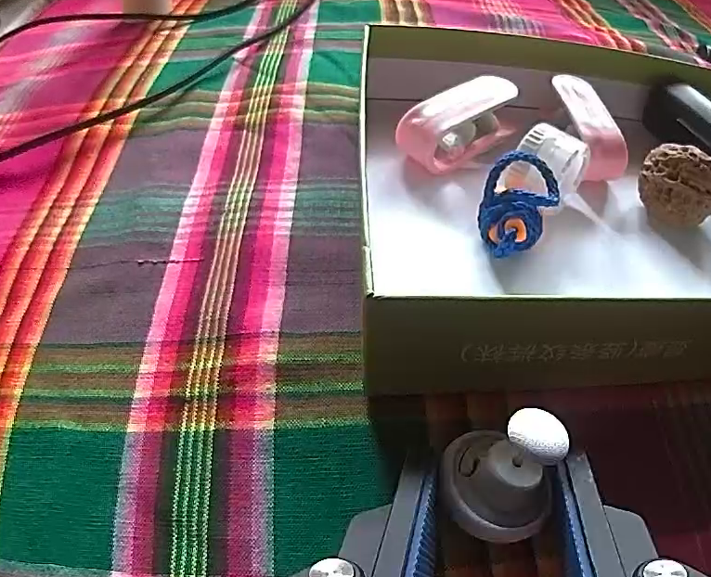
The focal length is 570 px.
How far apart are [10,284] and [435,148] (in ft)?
0.492

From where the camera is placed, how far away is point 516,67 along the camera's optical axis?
0.717 ft

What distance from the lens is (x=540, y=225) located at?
16.2cm

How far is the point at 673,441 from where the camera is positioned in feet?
0.422

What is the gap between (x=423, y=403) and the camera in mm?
137

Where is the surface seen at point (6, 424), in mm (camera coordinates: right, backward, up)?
(-99, -135, -34)

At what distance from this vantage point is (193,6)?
1.087 ft

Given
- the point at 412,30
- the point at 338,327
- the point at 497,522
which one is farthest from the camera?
the point at 412,30

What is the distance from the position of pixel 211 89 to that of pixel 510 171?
148mm

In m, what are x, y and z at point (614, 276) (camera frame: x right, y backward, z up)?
(0.080, -0.166, 0.004)

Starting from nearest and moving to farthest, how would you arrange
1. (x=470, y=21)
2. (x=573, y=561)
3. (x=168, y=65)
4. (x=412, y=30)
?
(x=573, y=561) → (x=412, y=30) → (x=168, y=65) → (x=470, y=21)

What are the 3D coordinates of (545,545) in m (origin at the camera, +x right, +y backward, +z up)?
(0.040, -0.113, -0.058)

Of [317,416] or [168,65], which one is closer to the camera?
[317,416]

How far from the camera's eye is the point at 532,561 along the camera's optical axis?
111 mm

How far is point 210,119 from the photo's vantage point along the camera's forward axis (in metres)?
0.228

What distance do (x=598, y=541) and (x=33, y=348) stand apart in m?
0.155

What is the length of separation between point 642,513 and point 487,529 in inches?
1.68

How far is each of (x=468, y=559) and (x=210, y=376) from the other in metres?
0.078

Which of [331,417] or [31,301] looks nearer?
[331,417]

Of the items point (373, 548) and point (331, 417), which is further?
point (331, 417)

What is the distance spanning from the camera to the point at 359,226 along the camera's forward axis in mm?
182

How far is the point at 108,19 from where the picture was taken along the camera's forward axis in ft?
1.035

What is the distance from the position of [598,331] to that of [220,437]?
0.303ft
